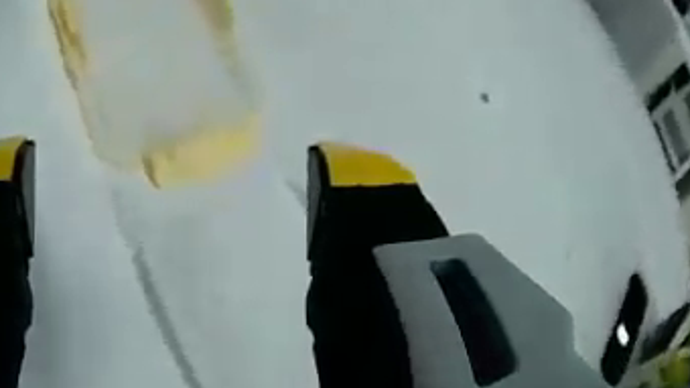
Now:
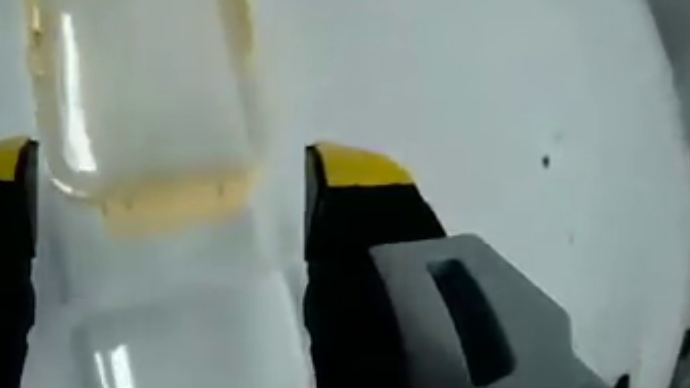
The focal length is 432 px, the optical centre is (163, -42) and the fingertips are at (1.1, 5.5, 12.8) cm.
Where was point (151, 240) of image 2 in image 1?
[183, 194]
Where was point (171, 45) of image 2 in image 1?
[167, 42]
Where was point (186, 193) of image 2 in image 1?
[204, 153]
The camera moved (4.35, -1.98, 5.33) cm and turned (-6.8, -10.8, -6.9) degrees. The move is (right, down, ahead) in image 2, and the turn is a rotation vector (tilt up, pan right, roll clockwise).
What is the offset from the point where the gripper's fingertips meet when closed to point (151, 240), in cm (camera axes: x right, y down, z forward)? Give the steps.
Match in image 1: (183, 194)
Lens distortion: too large to triangulate
Depth by eye ≈ 16.0 cm
Right of the camera ≈ -0.5 cm
Down from the camera ≈ 12.4 cm
From the fingertips = (right, down, depth) - fingertips = (-0.5, 12.4, 16.0) - (1.1, 5.5, 12.8) = (-1.6, 6.9, 3.2) cm
Between the fingers? no
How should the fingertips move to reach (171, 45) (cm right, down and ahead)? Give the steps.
Match in image 1: (167, 42)
Lens distortion: small
Without the rotation = (167, 42) rotated by (6.8, 10.8, 6.9) degrees = (242, -4)
Shift in x = 242 - 171 = 71 px
Pixels from centre = 242 - 163 = 79 px
Depth = (focal length × move right - pixels from centre × move ahead) / shift = (432 × 4.35 - 79 × 5.33) / 71 = (1879.2 - 421.07) / 71 = 1458.13 / 71 = 20.5 cm
Right of the camera = (x - centre x) × depth / focal length = (171 - 163) × 20.5 / 432 = 0.4 cm
Down from the camera = (y - centre y) × depth / focal length = (45 - (-42)) × 20.5 / 432 = 4.1 cm
From the fingertips = (right, down, depth) - fingertips = (0.4, 4.1, 20.5) - (1.1, 5.5, 12.8) = (-0.7, -1.4, 7.7) cm
Between the fingers? no
